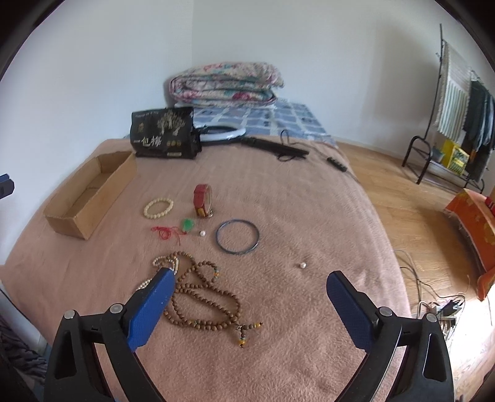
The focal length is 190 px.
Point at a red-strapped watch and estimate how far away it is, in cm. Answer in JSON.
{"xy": [203, 197], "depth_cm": 30.5}
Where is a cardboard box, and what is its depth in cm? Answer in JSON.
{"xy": [96, 196], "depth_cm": 28.9}
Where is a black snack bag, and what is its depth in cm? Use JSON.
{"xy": [160, 133], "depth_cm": 48.0}
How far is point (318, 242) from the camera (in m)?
0.303
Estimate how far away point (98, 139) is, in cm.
59.9
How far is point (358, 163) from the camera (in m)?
1.307
